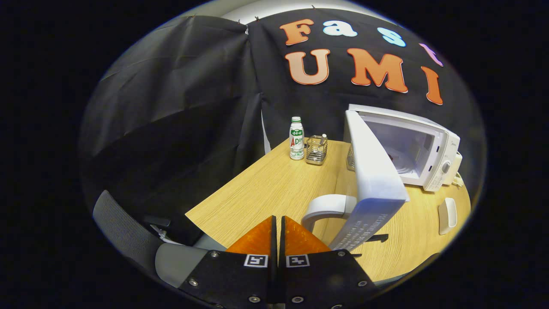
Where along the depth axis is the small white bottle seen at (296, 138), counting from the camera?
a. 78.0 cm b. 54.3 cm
b. 54.3 cm
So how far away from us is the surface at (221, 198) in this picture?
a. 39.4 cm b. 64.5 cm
a. 39.4 cm
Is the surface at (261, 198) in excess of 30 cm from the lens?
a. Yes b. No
a. Yes
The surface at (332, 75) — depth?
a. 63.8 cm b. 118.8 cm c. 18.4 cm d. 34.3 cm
a. 63.8 cm
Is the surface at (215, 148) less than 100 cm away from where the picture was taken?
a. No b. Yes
b. Yes
